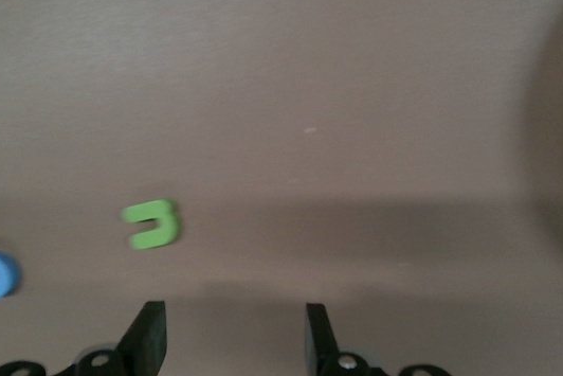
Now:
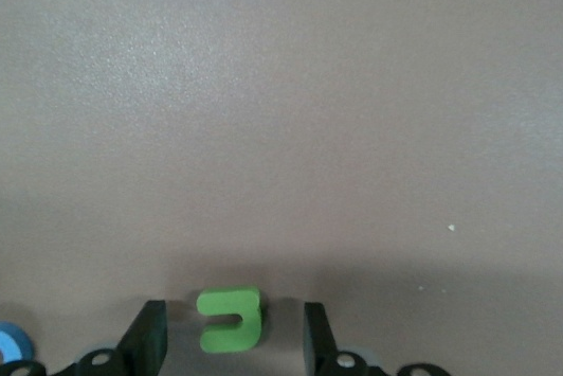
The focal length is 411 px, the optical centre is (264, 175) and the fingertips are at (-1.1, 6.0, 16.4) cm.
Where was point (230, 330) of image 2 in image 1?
[152, 231]
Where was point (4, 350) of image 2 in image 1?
out of view
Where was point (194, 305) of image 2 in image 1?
[122, 217]
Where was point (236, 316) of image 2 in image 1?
[155, 220]
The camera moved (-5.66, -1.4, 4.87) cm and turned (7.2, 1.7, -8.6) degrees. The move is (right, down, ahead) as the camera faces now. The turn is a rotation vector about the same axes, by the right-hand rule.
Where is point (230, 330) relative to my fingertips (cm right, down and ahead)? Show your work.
Match in image 1: (152, 231)
Lens distortion: small
Without the rotation = (152, 231) rotated by (-7.2, -1.7, 8.6) degrees = (125, 266)
Disparity in x = 125 - 230 = -105 px
Pixels from centre = 125 - 264 = -139 px
Depth = (focal length * move right - pixels from centre * move ahead) / disparity = (411 * (-5.66) - (-139) * 4.87) / (-105) = (-2326.26 - (-676.93)) / (-105) = -1649.33 / (-105) = 15.7 cm
Right of the camera = (x - centre x) * depth / focal length = (230 - 264) * 15.7 / 411 = -1.3 cm
Down from the camera = (y - centre y) * depth / focal length = (330 - 175) * 15.7 / 411 = 5.9 cm
Offset = (right, down, depth) - fingertips = (-1.3, 5.9, 15.7) - (-1.1, 6.0, 16.4) = (-0.2, -0.1, -0.7) cm
Between the fingers? yes
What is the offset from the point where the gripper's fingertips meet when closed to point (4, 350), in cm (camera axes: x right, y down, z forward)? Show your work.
Match in image 1: out of view, so can't triangulate
Depth by eye ≈ 15.6 cm
Right of the camera = (x - centre x) * depth / focal length = (4 - 264) * 15.6 / 411 = -9.9 cm
Down from the camera = (y - centre y) * depth / focal length = (350 - 175) * 15.6 / 411 = 6.6 cm
Offset = (right, down, depth) - fingertips = (-9.9, 6.6, 15.6) - (-1.1, 6.0, 16.4) = (-8.8, 0.6, -0.8) cm
Between the fingers? no
